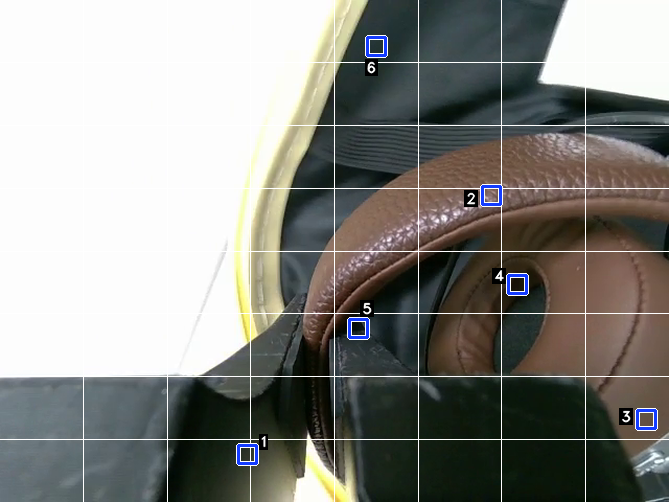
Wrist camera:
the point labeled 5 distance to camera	10.5cm.
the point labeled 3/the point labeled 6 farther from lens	The point labeled 6.
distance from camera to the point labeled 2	8.0cm.
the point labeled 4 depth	13.1cm.
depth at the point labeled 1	5.8cm.
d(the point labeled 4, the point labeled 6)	10.7cm.
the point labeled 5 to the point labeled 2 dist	4.7cm.
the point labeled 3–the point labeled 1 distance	9.9cm.
